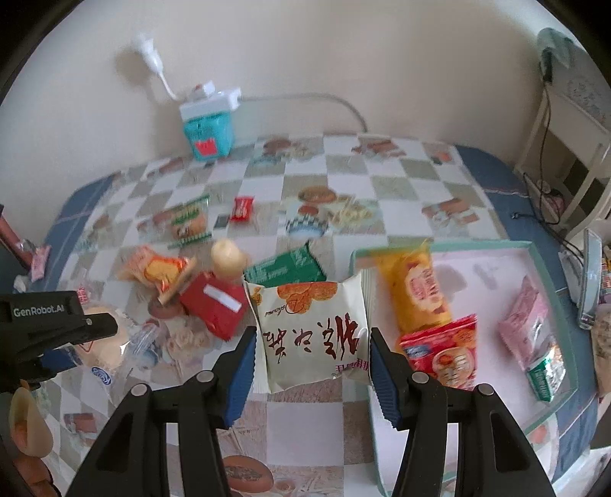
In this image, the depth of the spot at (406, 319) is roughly 18.5 centimeters.
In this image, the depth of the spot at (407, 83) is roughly 32.1 centimeters.
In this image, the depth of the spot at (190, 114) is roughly 31.4 centimeters.
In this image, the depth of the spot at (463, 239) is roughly 27.2 centimeters.
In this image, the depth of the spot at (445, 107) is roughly 35.0 centimeters.
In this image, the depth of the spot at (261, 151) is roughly 39.3 centimeters.
